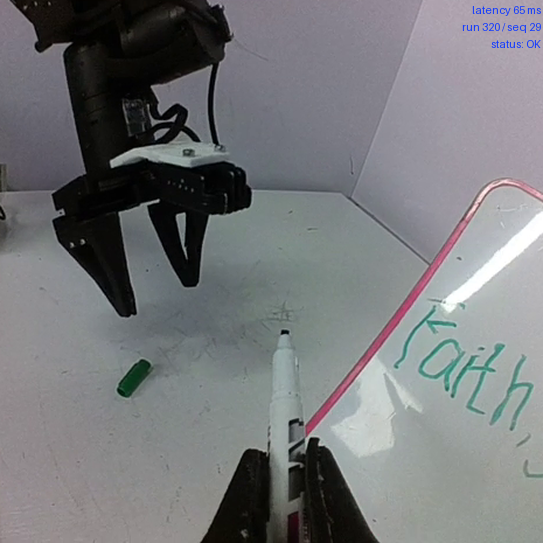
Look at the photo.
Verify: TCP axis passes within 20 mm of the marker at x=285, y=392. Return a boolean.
True
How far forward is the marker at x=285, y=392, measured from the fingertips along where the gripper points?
20 mm
